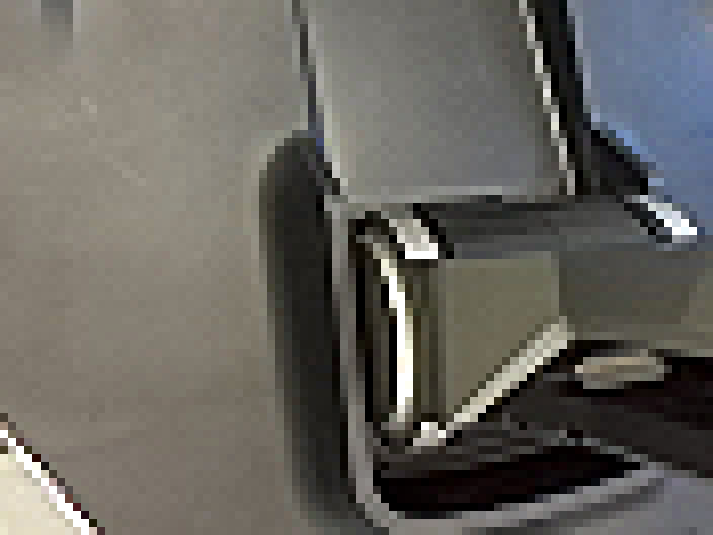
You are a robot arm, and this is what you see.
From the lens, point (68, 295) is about 383 millimetres away.
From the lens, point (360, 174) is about 462 millimetres away.
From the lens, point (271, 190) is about 411 millimetres away.
